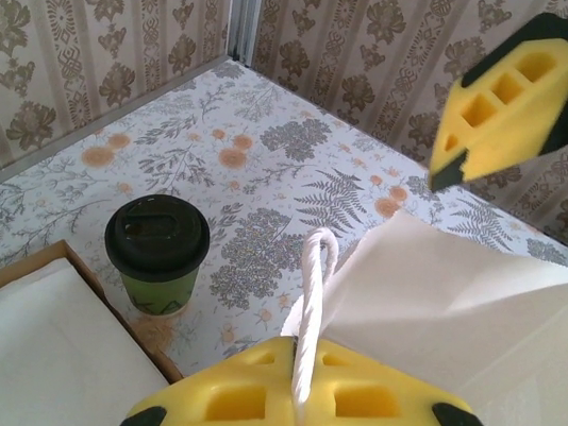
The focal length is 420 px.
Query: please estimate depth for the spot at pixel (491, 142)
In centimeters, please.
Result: 15.3 cm
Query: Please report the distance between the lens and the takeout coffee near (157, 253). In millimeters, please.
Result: 341 mm
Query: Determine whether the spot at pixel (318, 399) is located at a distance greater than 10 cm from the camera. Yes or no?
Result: no
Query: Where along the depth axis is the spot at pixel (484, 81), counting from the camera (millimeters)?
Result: 150 mm
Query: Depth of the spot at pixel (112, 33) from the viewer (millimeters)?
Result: 567 mm
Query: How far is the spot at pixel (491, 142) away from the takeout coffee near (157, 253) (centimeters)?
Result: 26.7 cm
